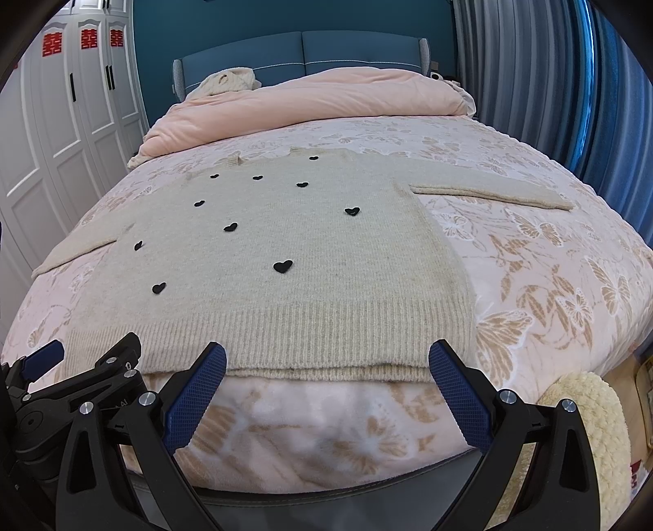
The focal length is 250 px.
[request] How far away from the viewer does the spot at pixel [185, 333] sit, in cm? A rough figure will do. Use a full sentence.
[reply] The spot at pixel [185, 333] is at a depth of 20 cm.
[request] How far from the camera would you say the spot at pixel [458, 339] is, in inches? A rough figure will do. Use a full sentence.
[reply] The distance between the lens and the spot at pixel [458, 339] is 7 in.
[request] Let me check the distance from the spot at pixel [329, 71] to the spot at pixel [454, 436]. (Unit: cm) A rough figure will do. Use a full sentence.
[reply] The vector from the spot at pixel [329, 71] to the spot at pixel [454, 436] has a length of 159 cm.
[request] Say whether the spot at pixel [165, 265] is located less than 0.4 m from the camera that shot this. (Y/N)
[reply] Y
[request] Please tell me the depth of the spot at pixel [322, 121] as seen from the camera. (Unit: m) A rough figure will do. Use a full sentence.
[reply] From the lens, the spot at pixel [322, 121] is about 0.89 m away.
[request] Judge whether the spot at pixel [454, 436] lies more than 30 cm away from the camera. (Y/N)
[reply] N
